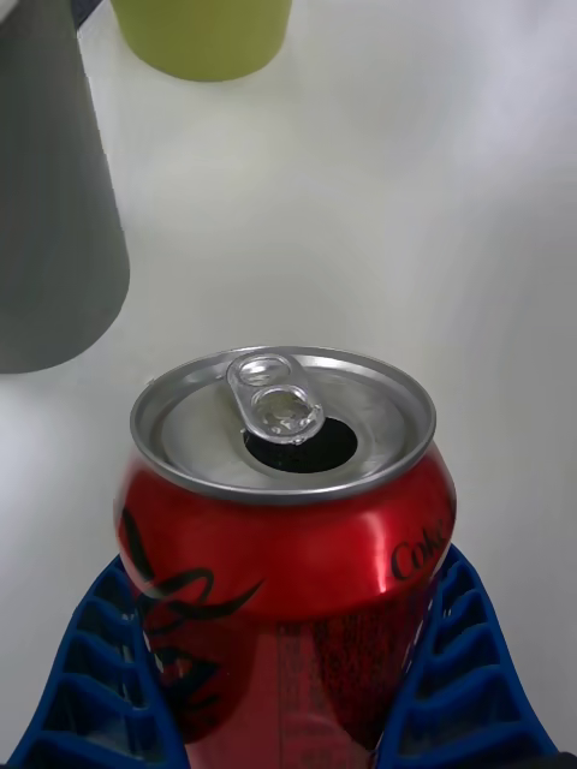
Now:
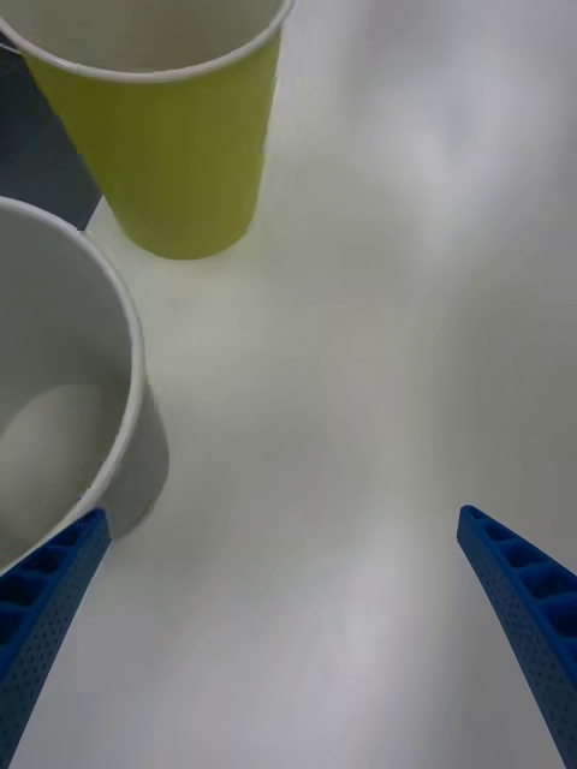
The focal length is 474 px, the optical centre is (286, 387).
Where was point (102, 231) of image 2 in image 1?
[98, 33]
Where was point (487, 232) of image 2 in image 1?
[552, 115]
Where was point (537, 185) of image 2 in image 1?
out of view
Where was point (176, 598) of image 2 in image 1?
[102, 447]
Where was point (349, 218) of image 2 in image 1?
[390, 71]
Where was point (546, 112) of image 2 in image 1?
out of view
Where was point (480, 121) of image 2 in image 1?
out of view
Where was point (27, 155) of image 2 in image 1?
out of view
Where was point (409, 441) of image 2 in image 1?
[418, 323]
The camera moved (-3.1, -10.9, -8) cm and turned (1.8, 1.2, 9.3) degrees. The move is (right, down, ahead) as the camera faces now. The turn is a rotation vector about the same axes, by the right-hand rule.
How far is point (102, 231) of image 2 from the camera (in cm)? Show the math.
In image 1: (98, 33)
Lens distortion: small
With the camera's turn undone = (98, 33) rotated by (-1.8, -1.2, -9.3) degrees = (38, 87)
Parallax in y = 87 - 231 = -144 px
Pixels from centre = 87 - 387 = -300 px
Depth = (focal length * move down - pixels from centre * move ahead) / parallax = (474 * (-10.9) - (-300) * (-8)) / (-144) = (-5166.6 - 2400) / (-144) = -7566.6 / (-144) = 52.5 cm
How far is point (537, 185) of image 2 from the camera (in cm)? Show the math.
In image 1: out of view, so can't triangulate
Depth by eye ≈ 58.4 cm
